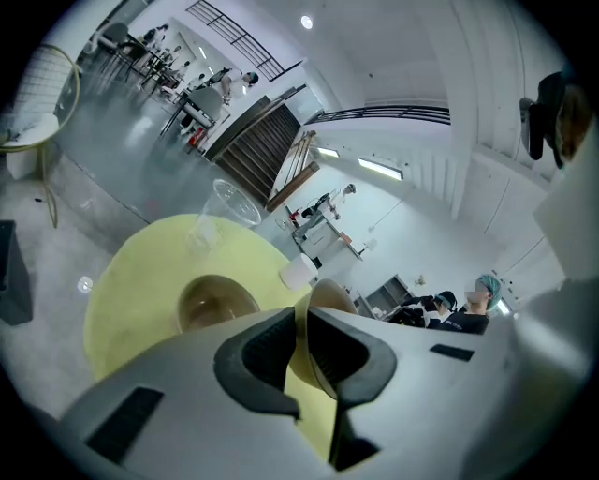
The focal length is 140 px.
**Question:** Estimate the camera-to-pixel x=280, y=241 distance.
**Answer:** Somewhere near 2.04 m.

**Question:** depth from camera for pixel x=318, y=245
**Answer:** That's 2.54 m.

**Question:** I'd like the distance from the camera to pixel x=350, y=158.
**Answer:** Around 3.62 m.

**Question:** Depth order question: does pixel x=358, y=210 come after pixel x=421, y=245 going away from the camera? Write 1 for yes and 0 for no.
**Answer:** 1

